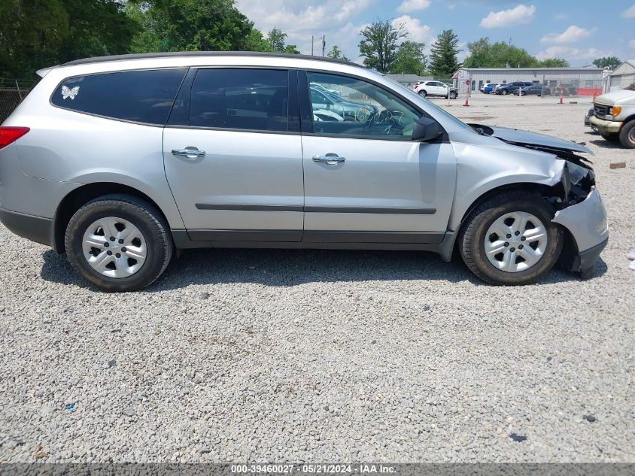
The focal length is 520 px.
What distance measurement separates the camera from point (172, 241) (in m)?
4.24

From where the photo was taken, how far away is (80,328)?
12.0ft

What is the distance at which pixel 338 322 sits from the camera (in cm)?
374

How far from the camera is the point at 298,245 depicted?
14.1ft

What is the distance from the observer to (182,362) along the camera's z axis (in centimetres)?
326

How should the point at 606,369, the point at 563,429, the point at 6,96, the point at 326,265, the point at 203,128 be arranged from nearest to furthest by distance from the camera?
the point at 563,429 → the point at 606,369 → the point at 203,128 → the point at 326,265 → the point at 6,96

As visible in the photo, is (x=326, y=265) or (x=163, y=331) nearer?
(x=163, y=331)

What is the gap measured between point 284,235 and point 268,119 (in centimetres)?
93

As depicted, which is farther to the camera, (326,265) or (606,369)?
(326,265)

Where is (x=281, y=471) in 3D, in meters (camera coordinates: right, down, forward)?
(-0.17, 1.08, 2.41)

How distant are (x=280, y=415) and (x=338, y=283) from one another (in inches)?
69.0

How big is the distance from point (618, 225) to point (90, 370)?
19.0 feet

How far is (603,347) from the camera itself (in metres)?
3.40

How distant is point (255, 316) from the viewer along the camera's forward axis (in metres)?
3.82

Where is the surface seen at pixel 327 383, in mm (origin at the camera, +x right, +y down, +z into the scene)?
(60, 858, 3049)

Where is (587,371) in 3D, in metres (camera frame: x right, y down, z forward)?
(1.63, 0.81, 3.13)

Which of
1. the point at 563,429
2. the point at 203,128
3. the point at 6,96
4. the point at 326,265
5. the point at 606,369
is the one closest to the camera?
the point at 563,429

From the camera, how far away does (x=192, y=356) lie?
333 cm

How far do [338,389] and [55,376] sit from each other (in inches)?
66.9

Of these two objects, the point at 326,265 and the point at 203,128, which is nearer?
the point at 203,128

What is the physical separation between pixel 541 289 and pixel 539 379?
1347 mm

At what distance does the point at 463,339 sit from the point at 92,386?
2.36 meters

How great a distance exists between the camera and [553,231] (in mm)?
4173
